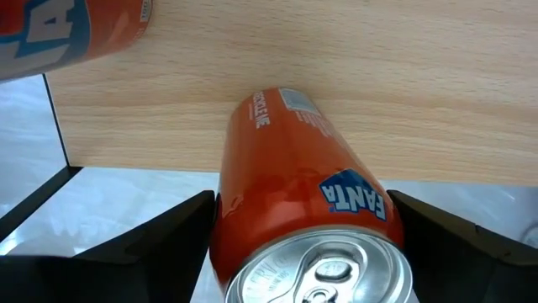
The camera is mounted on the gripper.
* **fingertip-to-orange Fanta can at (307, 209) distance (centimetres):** 4
